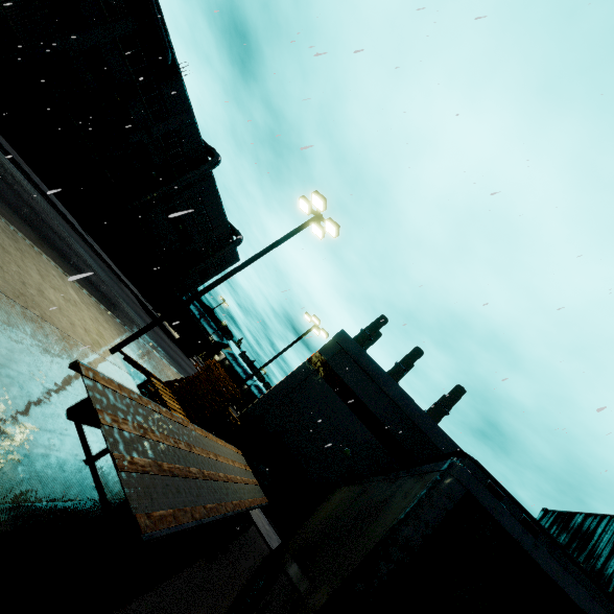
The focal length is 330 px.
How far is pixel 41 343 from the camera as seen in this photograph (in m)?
7.33

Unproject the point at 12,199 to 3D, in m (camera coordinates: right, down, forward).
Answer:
(-13.44, -4.90, 15.11)

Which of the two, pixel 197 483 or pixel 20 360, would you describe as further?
pixel 20 360

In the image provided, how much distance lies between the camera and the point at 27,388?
18.6 ft

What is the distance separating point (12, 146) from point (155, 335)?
18.1 meters

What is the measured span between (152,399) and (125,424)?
8414 millimetres

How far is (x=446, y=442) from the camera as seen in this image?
66.9 ft

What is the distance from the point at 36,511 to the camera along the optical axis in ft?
13.4

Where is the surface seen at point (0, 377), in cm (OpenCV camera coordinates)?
(-475, 109, 521)

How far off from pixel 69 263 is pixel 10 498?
54.5 ft

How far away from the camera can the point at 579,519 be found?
8916mm

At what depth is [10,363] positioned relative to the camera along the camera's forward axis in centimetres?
572

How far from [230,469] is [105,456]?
11.0 feet

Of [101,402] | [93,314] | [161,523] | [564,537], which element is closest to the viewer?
[161,523]

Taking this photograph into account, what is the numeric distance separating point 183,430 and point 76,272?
15071 mm

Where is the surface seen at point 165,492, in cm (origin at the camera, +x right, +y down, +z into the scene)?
(-175, 230, 421)

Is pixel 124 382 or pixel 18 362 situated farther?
pixel 124 382

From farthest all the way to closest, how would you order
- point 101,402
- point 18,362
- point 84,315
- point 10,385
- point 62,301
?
point 84,315 → point 62,301 → point 18,362 → point 10,385 → point 101,402

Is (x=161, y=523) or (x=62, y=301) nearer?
(x=161, y=523)

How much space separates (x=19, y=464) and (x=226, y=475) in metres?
4.47

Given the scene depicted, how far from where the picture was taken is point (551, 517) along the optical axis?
32.6ft

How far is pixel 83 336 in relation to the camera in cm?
1020

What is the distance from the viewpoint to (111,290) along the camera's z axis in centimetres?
2427
